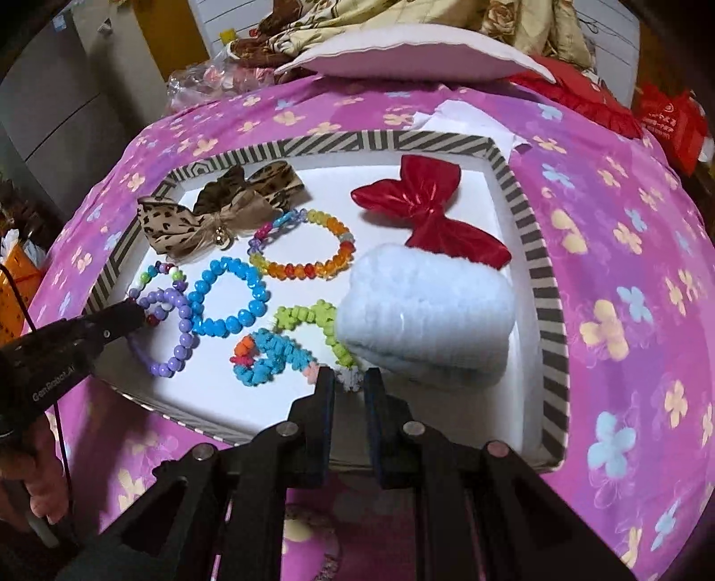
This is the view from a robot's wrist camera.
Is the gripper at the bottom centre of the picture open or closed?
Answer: It is slightly open, with a narrow gap between its two fingertips.
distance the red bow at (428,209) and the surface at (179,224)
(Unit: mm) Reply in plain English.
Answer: approx 186 mm
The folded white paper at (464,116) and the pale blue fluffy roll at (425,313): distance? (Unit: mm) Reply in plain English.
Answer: About 276 mm apart.
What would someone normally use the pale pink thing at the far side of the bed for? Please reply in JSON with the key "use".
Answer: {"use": "resting the head on while sleeping or lying down"}
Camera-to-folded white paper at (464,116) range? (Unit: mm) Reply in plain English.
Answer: It's about 234 mm away.
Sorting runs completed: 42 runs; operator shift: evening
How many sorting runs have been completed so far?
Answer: So far, 42 runs have been completed.
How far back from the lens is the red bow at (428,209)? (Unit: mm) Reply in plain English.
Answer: About 154 mm.
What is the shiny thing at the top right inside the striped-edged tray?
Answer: It is a dark red bow.
